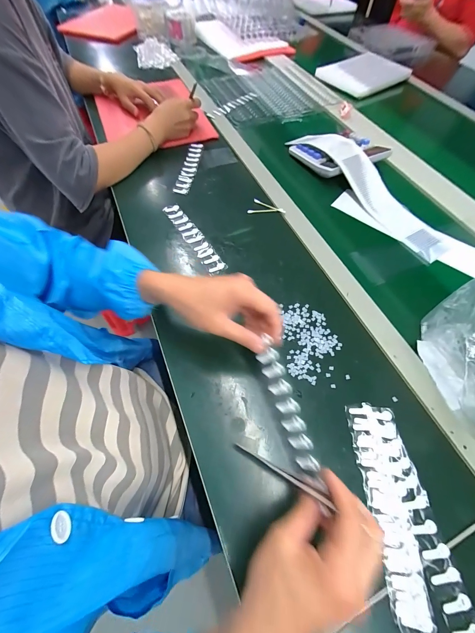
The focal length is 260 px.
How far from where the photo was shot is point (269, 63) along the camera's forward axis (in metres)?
0.972

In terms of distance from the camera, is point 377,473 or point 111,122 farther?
point 111,122

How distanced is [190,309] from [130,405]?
0.578ft

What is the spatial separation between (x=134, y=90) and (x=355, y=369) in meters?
0.847

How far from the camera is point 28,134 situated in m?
0.436

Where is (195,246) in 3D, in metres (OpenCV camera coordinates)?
(-0.077, -0.129, 0.471)

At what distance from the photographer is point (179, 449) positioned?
0.454 meters

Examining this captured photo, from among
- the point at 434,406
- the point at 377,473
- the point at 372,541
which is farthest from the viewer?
the point at 434,406

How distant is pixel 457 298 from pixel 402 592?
1.100 feet

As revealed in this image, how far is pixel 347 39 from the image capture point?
1230 mm

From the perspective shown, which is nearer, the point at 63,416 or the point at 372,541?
the point at 372,541

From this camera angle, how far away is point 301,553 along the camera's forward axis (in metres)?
0.207

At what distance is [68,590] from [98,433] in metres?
0.125

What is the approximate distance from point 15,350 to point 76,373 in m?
0.076

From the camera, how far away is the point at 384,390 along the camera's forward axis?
0.348 meters

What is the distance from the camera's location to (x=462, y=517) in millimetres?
281

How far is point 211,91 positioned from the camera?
81.0 cm

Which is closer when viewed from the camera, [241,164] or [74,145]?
[74,145]

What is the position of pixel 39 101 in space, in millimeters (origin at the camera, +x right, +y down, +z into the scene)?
(-334, -363, 430)

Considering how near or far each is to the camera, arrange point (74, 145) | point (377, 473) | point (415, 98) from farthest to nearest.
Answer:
1. point (415, 98)
2. point (74, 145)
3. point (377, 473)

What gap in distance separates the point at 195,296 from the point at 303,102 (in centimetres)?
85.9

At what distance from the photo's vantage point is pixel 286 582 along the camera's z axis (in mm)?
200

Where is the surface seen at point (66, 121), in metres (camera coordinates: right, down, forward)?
(-0.310, -0.355, 0.464)
